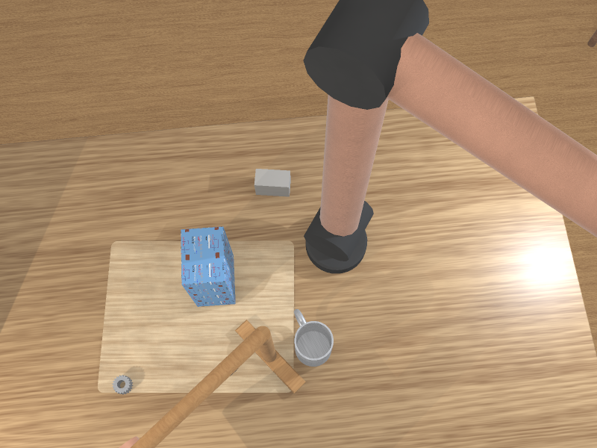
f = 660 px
(1) How far off is the mug at pixel (312, 341) from whoever took this picture?
Solution: ~4.1ft
(2) From the camera, how far is the gear at pixel (126, 387)?
Solution: ~3.9ft
(3) From the camera, how far is the spot at (42, 352)?
Solution: ~4.1ft
(4) Please tell me whether the box at pixel (207, 266) or the block at pixel (272, 182) is farther from the camera.
Solution: The block
(5) What's the as-the-crow-flies distance from the mug at pixel (312, 341) to the box at pixel (207, 266)?
Solution: ~0.9ft
(6) Is the spot at (304, 359) more distant from the camera than 2ft? Return a boolean.
Solution: True
